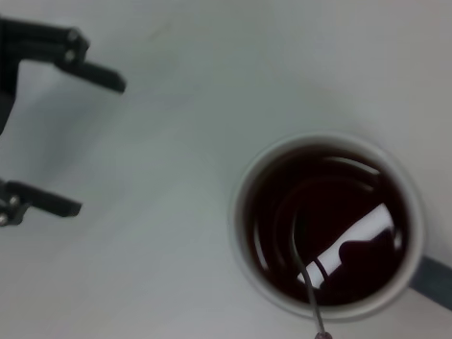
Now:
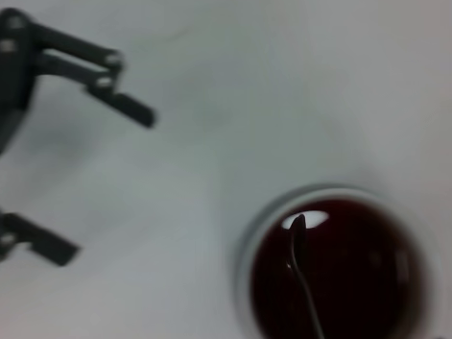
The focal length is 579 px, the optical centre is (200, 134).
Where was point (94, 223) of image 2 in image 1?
[109, 206]
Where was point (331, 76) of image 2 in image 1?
[310, 37]
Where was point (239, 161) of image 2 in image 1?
[234, 130]
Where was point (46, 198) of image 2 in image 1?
[65, 190]
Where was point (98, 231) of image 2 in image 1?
[114, 214]
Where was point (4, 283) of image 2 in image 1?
[36, 272]
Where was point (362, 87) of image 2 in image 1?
[341, 43]
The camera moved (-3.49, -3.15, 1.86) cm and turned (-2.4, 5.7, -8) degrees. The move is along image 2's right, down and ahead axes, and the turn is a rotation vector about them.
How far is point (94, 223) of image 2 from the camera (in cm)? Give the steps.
In image 1: (109, 206)
Lens distortion: small
With the camera's turn undone = (109, 206) rotated by (2.4, -5.7, 8) degrees = (42, 165)
Parallax in y = 165 - 223 = -58 px
Pixels from centre = 165 - 134 = 31 px
Depth = (focal length · move down - pixels from centre · move ahead) / parallax = (579 · (-3.15) - 31 · 1.86) / (-58) = (-1823.85 - 57.66) / (-58) = -1881.51 / (-58) = 32.4 cm
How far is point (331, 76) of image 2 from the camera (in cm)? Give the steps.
In image 1: (310, 37)
Lens distortion: small
With the camera's turn undone = (310, 37) rotated by (2.4, -5.7, 8) degrees = (266, 26)
Parallax in x = 266 - 331 = -65 px
Pixels from centre = 266 - 200 = 66 px
Depth = (focal length · move right - pixels from centre · move ahead) / parallax = (579 · (-3.49) - 66 · 1.86) / (-65) = (-2020.71 - 122.76) / (-65) = -2143.47 / (-65) = 33.0 cm
